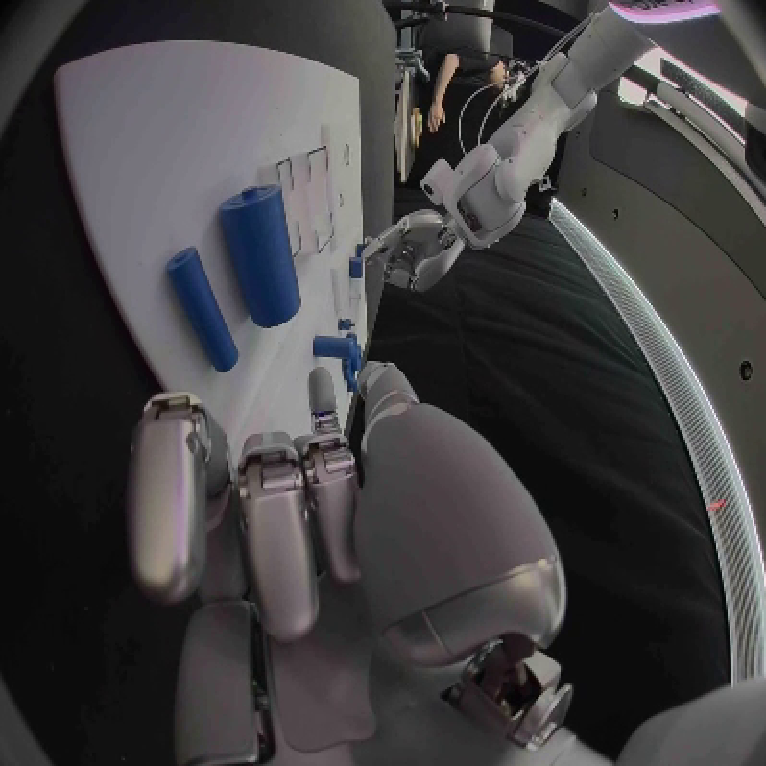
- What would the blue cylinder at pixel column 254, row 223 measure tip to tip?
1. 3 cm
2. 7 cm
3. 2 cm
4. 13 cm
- 2
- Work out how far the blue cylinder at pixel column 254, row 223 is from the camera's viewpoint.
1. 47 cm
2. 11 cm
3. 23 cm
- 2
